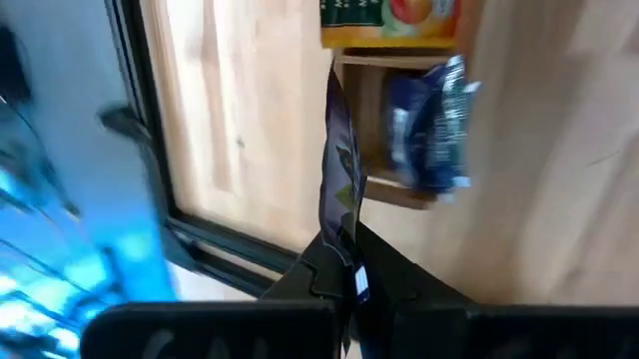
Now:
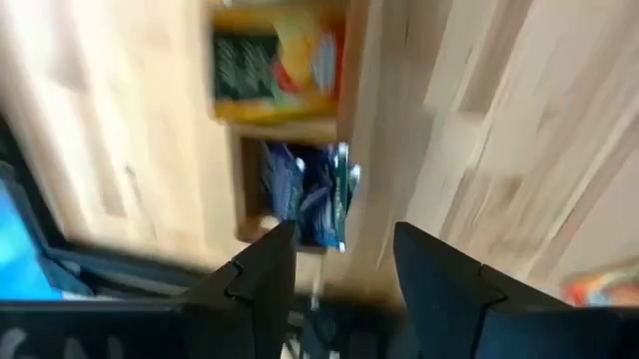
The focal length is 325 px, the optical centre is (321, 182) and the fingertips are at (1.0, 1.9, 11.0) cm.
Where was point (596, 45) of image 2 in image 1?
out of view
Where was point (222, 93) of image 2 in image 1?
[328, 22]
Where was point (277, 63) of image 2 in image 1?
out of view
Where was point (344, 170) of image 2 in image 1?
[460, 87]
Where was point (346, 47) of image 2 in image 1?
out of view
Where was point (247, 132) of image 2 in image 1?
[354, 59]
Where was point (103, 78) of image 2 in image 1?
[227, 51]
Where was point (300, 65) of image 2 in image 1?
out of view
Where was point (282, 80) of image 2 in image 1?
[394, 3]
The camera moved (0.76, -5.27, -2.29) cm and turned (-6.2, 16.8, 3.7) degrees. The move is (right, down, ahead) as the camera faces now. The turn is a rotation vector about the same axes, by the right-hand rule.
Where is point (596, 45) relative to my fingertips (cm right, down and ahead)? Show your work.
Same point in image 1: out of view, so can't triangulate
Depth by eye ≈ 19.1 cm
Right of the camera ≈ 16.4 cm
Down from the camera ≈ -8.2 cm
Offset = (right, down, depth) - fingertips = (16.4, -8.2, 19.1) - (1.0, 1.9, 11.0) = (15.4, -10.1, 8.1) cm
If I closed now, would that point be between the fingertips? no
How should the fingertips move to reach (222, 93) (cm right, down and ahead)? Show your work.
Same point in image 1: (328, 22)
Lens distortion: small
Without the rotation = (328, 22) rotated by (6.2, -16.8, -3.7) degrees = (215, -30)
Parallax in y = -30 - 93 = -123 px
Pixels from centre = -30 - 182 = -212 px
Depth = (focal length * move down - pixels from centre * move ahead) / parallax = (325 * (-5.27) - (-212) * (-2.29)) / (-123) = (-1712.75 - 485.48) / (-123) = -2198.23 / (-123) = 17.9 cm
Right of the camera = (x - centre x) * depth / focal length = (222 - 321) * 17.9 / 325 = -5.5 cm
Down from the camera = (y - centre y) * depth / focal length = (93 - 182) * 17.9 / 325 = -4.9 cm
Offset = (right, down, depth) - fingertips = (-5.5, -4.9, 17.9) - (1.0, 1.9, 11.0) = (-6.5, -6.8, 6.9) cm
If I closed now, would that point be between the fingertips? no
